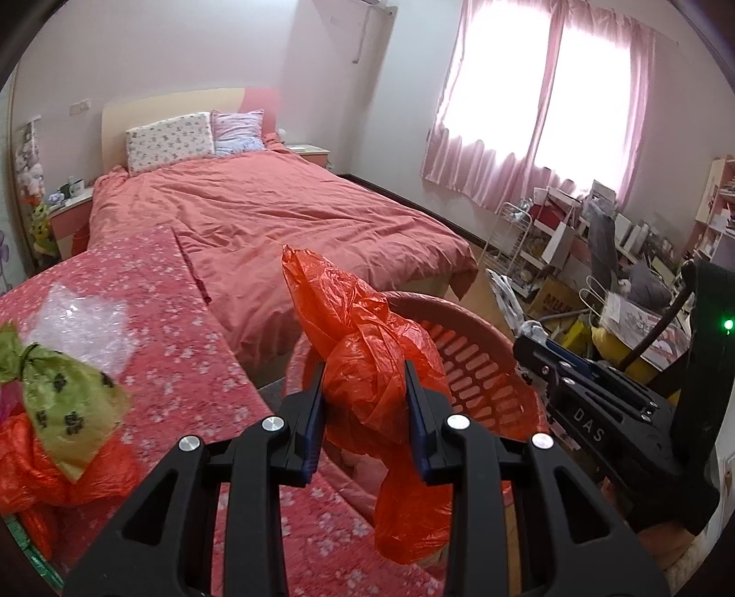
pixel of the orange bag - <368, 363>
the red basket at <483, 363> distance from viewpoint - 0.35m
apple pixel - Not found
